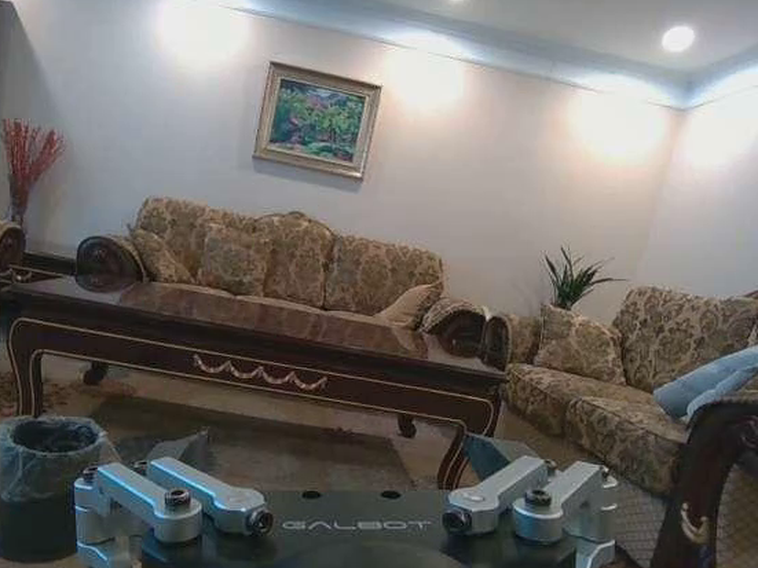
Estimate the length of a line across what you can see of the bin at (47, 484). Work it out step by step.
Actual size ≈ 33.8 cm
Endpoints: (43, 560), (52, 418)
Size in pixels = √((52 − 43)² + (560 − 418)²) = 142 px
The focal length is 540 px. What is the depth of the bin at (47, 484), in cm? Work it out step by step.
Distance = focal length × actual size / size in pixels = 540 × 33.8 / 142 = 128.5 cm
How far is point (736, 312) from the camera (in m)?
2.239
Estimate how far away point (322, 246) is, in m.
3.621
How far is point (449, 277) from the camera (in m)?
3.967
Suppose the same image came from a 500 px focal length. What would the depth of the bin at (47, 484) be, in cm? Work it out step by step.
Distance = focal length × actual size / size in pixels = 500 × 33.8 / 142 = 119.0 cm
